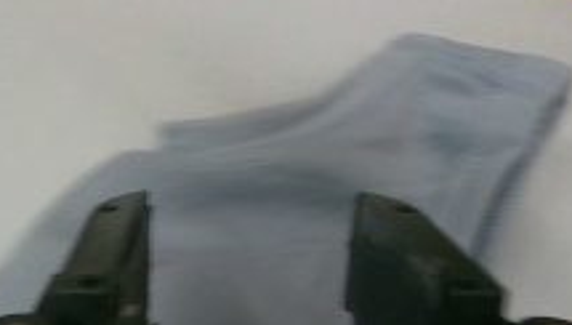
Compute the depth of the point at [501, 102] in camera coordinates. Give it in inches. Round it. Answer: 8 inches.
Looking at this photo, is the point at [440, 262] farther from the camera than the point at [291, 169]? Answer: No.
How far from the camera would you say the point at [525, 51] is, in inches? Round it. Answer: 10 inches.
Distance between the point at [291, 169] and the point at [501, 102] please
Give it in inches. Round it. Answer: 3 inches.
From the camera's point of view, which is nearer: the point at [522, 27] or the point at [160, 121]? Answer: The point at [160, 121].
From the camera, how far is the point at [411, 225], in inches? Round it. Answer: 4 inches.
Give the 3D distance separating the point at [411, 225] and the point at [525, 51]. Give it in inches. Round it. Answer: 7 inches.
